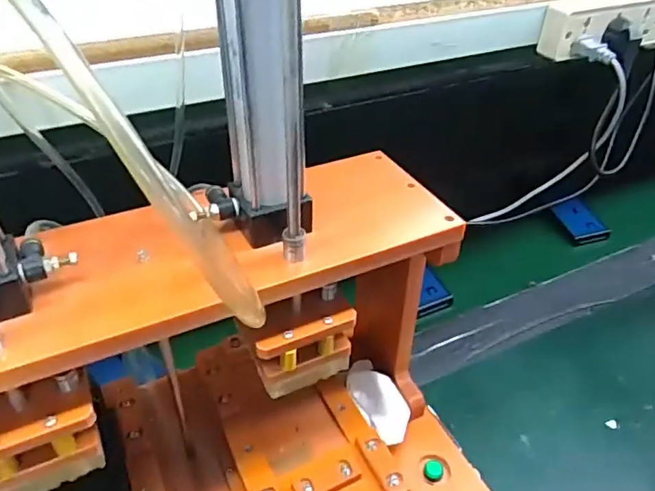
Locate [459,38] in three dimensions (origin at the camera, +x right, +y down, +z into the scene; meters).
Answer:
(0.131, -0.205, 0.535)

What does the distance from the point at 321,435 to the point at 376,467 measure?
5.9cm

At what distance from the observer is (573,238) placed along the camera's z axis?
0.98m

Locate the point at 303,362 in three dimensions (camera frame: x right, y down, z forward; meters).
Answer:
(-0.017, 0.083, 0.384)

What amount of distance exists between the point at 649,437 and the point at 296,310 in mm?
539

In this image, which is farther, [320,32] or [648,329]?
[648,329]

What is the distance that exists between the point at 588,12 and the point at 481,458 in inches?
19.83

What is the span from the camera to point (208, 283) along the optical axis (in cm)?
33.6

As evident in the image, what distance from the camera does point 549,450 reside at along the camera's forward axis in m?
0.65

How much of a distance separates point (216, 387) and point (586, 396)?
49.4 centimetres

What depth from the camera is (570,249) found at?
3.198ft

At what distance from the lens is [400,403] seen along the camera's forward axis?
51.7cm

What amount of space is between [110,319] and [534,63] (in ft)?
5.55

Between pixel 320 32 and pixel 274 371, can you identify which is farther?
pixel 320 32

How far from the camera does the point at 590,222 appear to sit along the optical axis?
3.273 ft

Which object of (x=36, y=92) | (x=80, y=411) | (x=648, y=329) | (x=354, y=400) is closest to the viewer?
(x=80, y=411)

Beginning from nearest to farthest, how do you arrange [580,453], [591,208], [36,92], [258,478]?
[36,92] → [258,478] → [580,453] → [591,208]

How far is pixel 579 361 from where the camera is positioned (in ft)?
2.47

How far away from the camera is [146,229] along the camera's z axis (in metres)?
0.38

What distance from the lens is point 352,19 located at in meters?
0.46

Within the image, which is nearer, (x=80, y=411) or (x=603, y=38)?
(x=80, y=411)

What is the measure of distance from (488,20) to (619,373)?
0.51 meters

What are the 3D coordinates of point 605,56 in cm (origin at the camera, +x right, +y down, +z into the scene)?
(27.8, -18.9, 54.2)
